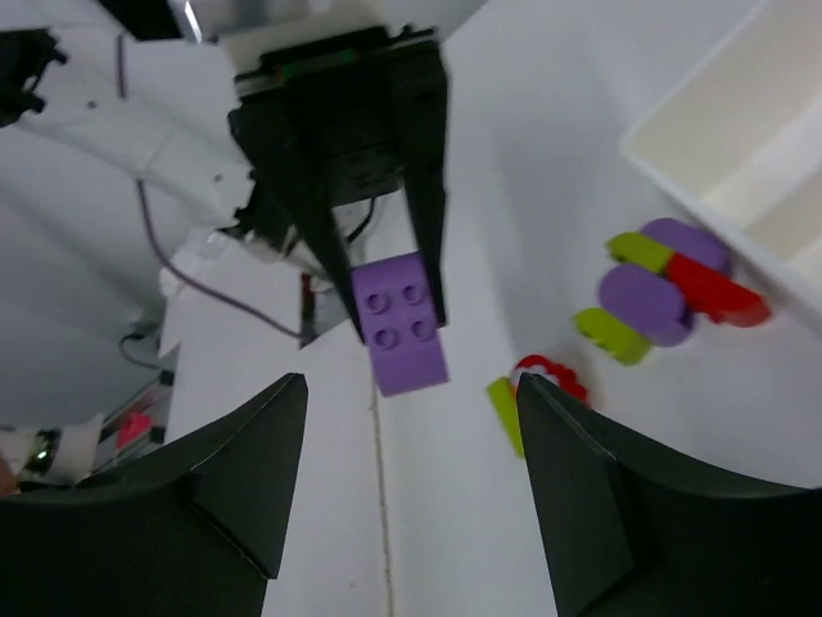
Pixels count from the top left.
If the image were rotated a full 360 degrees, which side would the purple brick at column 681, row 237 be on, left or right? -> right
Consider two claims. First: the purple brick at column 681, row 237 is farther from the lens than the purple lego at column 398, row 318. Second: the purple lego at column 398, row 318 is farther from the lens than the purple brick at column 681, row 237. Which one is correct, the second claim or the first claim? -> the first claim
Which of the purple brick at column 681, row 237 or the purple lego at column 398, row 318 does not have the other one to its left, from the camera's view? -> the purple lego
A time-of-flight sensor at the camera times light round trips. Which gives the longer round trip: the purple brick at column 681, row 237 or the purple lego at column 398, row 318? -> the purple brick
